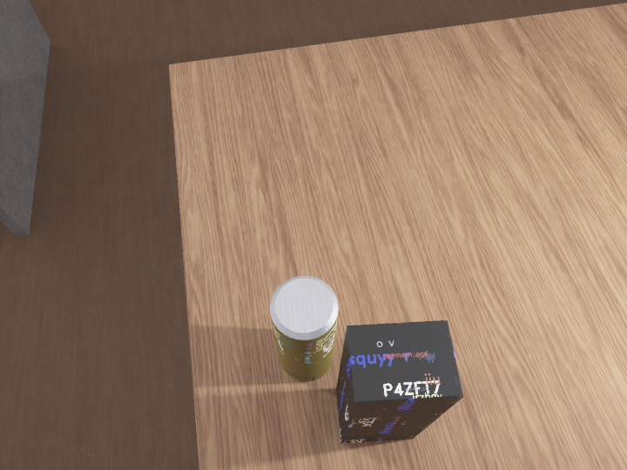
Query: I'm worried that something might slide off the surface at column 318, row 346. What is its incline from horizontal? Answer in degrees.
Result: ~90 deg
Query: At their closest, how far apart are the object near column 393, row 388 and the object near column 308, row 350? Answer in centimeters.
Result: ~1.7 cm
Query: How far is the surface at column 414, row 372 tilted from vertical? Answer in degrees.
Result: ~90 deg
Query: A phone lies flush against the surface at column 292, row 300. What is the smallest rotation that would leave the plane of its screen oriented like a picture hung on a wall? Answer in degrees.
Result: ~90 deg
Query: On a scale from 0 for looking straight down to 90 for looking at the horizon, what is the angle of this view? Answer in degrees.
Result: ~31 deg
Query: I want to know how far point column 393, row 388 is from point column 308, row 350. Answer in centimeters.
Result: ~10.1 cm
